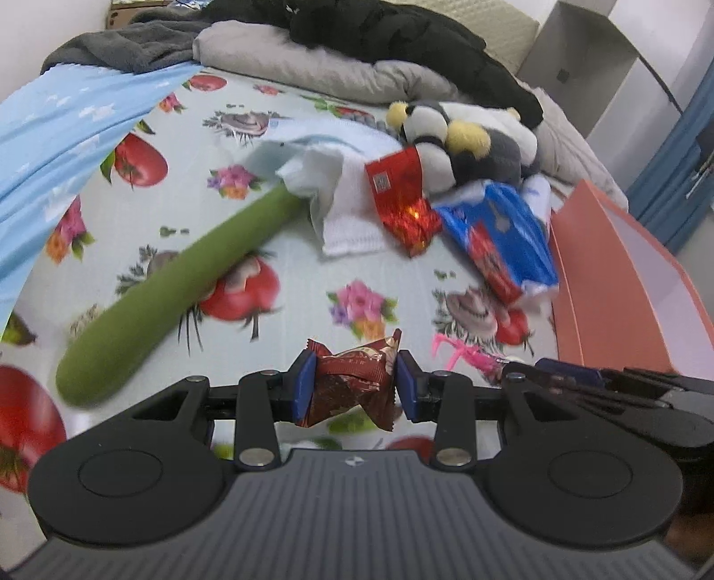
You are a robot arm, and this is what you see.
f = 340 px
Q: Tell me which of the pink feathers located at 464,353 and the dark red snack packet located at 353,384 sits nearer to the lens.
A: the dark red snack packet
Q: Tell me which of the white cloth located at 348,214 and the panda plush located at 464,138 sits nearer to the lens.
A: the white cloth
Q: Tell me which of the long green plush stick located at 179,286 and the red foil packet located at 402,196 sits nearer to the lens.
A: the long green plush stick
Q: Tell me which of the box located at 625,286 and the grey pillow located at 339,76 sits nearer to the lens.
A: the box
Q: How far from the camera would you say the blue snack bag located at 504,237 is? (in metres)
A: 0.336 metres
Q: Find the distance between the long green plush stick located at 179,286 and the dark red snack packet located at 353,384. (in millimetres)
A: 130 millimetres
